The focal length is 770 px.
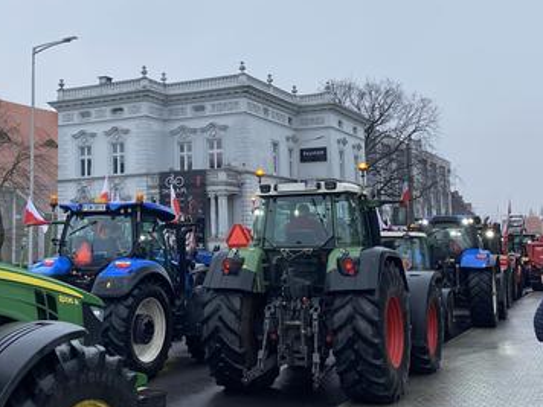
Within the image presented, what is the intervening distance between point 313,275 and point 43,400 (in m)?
5.82

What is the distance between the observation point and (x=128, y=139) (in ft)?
198

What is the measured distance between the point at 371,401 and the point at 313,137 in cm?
5899

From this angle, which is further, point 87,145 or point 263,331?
point 87,145

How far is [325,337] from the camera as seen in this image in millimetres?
9237

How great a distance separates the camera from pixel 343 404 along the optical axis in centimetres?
879

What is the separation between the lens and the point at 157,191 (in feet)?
195

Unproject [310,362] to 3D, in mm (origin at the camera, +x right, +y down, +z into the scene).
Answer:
(441, 1836, 9187)

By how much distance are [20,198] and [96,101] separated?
14.2m

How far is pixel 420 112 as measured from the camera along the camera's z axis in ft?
188

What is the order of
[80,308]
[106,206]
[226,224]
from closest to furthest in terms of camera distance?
[80,308], [106,206], [226,224]

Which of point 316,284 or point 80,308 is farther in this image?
point 316,284

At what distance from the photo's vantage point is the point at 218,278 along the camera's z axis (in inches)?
357

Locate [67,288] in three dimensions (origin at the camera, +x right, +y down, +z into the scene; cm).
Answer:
(-144, 61, 541)

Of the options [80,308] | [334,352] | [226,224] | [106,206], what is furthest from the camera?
[226,224]

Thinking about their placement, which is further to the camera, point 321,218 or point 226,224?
point 226,224

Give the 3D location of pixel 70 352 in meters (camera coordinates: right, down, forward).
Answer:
(-1.11, 0.83, 4.26)

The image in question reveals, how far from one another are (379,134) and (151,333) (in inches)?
1975

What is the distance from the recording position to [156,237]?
38.1 feet

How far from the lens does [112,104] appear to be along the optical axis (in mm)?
60781

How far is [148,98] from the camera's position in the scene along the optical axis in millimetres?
60419

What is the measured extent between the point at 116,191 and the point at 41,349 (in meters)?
56.6

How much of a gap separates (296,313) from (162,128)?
2143 inches
